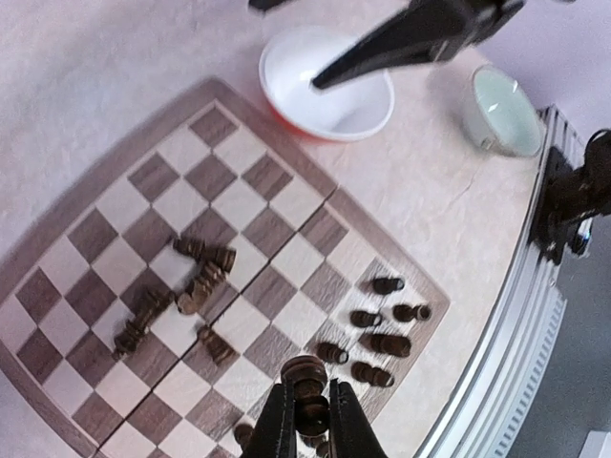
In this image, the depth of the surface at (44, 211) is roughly 215 mm.
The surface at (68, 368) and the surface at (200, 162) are 178 mm apart.
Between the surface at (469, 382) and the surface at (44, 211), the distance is 420 mm.
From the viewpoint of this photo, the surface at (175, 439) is 187 mm away.
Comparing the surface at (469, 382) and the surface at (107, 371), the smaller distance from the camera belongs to the surface at (107, 371).
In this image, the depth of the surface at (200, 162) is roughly 239 mm.
